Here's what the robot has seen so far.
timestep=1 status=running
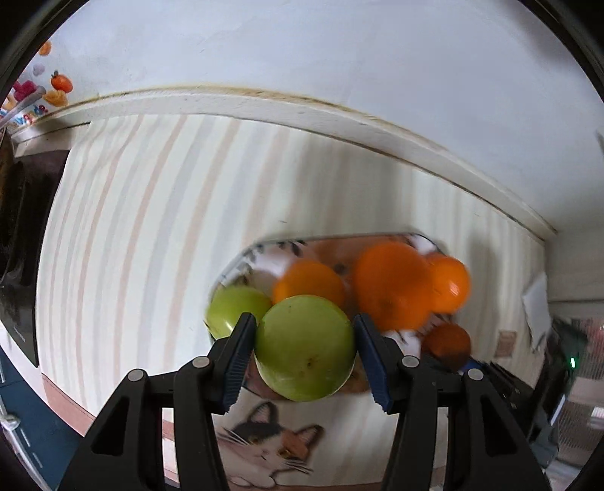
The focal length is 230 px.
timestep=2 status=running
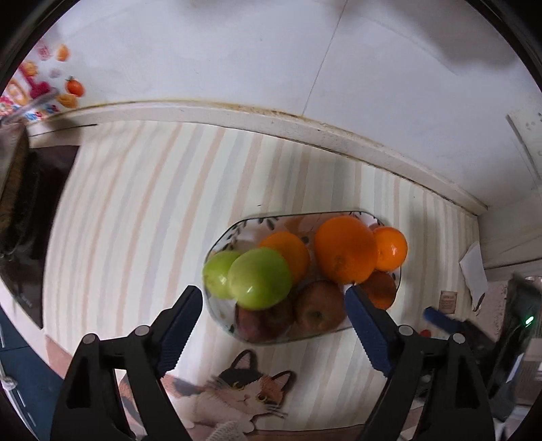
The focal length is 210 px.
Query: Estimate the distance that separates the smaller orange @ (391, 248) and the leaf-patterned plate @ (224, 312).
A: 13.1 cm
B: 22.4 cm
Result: B
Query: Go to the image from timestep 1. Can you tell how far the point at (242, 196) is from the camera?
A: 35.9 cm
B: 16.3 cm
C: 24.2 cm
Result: C
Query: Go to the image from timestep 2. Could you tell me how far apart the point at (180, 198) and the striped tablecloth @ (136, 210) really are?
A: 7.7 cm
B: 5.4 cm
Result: A
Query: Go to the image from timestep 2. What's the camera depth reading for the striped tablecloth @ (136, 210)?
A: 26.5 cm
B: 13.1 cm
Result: A
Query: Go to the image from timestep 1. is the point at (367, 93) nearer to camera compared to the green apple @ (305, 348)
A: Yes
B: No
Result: B
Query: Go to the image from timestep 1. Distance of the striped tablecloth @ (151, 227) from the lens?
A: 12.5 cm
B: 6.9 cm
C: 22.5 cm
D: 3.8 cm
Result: C
